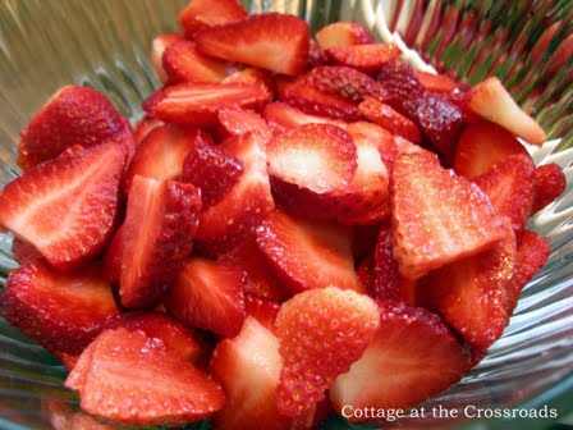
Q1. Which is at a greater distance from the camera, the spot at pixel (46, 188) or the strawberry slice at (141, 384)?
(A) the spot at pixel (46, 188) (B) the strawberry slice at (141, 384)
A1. (A)

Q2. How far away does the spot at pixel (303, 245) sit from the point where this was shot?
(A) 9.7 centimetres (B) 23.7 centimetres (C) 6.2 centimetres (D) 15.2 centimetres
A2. (B)

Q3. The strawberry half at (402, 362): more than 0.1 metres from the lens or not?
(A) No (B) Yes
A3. (B)

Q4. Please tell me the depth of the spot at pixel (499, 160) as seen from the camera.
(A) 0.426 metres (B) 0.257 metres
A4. (B)

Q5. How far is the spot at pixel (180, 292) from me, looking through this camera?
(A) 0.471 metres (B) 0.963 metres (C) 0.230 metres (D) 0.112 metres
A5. (C)

